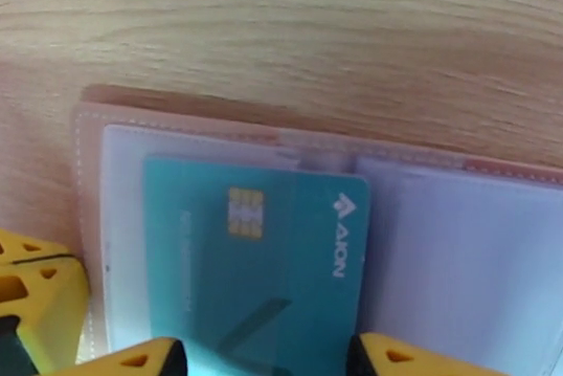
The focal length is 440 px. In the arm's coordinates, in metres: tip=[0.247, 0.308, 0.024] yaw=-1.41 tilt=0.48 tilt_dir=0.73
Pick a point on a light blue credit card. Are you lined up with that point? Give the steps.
Light blue credit card: at (248, 268)
Going straight down, the gripper lands at: (282, 334)
Gap right in the picture: about -0.007 m
Gap up in the picture: about 0.017 m
Picture right, in the arm's axes = (cos(yaw), sin(yaw)) = (cos(-1.41), sin(-1.41)) = (0.160, -0.987)
Picture up, in the arm's axes = (-sin(yaw), cos(yaw)) = (0.987, 0.160)
Move = gap right * picture right + gap up * picture up = -0.007 * (0.160, -0.987) + 0.017 * (0.987, 0.160) = (0.016, 0.010) m
Goal = tip + move = (0.247, 0.308) + (0.016, 0.010) = (0.263, 0.318) m
Distance to move = sqrt(0.016^2 + 0.010^2) = 0.019 m
Lined up (within 0.02 m)? 0.019 < 0.02, so yes
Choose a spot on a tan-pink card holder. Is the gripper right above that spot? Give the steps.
Tan-pink card holder: at (89, 123)
Going straight down, the gripper lands at: (282, 334)
Gap right in the picture: about -0.057 m
Gap up in the picture: about 0.051 m
Picture right, in the arm's axes = (cos(yaw), sin(yaw)) = (cos(-1.41), sin(-1.41)) = (0.160, -0.987)
Picture up, in the arm's axes = (-sin(yaw), cos(yaw)) = (0.987, 0.160)
Move = gap right * picture right + gap up * picture up = -0.057 * (0.160, -0.987) + 0.051 * (0.987, 0.160) = (0.041, 0.064) m
Goal = tip + move = (0.247, 0.308) + (0.041, 0.064) = (0.288, 0.372) m
Distance to move = sqrt(0.041^2 + 0.064^2) = 0.076 m
Lined up (within 0.02 m)? 0.076 >= 0.02, so no
